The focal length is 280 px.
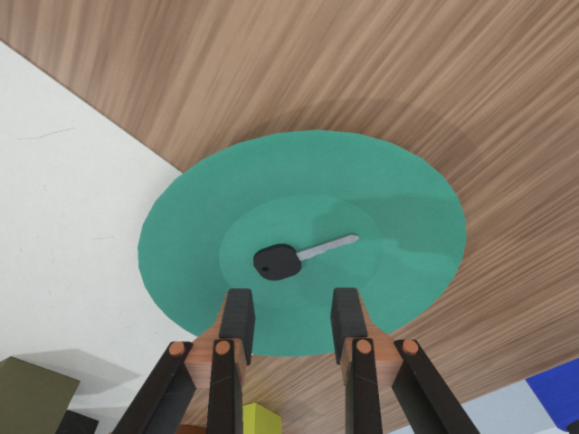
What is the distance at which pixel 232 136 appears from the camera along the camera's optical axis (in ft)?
0.377

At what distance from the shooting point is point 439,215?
0.415 feet

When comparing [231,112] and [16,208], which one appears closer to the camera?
[231,112]

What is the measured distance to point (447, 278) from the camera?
0.497ft

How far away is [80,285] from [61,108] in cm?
10.8

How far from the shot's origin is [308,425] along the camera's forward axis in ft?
1.134

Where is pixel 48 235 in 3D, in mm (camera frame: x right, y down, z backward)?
(-121, 9, -140)

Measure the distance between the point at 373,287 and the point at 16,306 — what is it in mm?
220

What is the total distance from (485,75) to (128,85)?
5.23 inches

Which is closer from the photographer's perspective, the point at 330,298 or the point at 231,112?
the point at 231,112

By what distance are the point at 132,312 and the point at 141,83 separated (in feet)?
0.480

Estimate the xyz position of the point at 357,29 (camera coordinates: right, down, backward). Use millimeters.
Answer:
(23, -63, -94)

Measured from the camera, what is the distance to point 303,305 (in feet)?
0.597

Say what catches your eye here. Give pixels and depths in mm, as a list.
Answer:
- cube (33, 397): 207 mm
- key (290, 259): 150 mm
- plate (299, 213): 135 mm

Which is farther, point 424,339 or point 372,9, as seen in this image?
point 424,339

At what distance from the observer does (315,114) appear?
0.365ft

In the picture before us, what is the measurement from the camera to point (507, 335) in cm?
23.3

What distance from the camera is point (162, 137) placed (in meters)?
0.114
